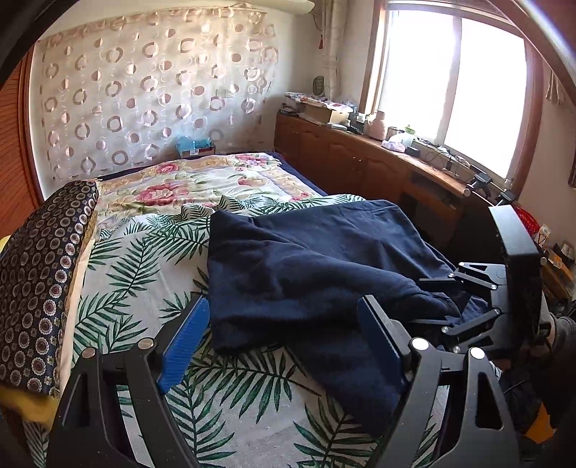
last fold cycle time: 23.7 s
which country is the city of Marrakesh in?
Marrakesh is in Morocco.
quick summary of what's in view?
A bedroom with a navy garment spread on a leaf-print sheet, black gripper parts at the edges, a cluttered wooden cabinet and a bright window.
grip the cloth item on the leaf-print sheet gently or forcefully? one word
Gently
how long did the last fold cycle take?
23.7 s
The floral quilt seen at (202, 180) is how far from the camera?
Along the camera's viewing axis, the floral quilt seen at (202, 180) is 1.047m out.
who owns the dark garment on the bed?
Can't tell who owns it from a photo.
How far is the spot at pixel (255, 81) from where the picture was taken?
The camera is separated from the spot at pixel (255, 81) by 1.603m.
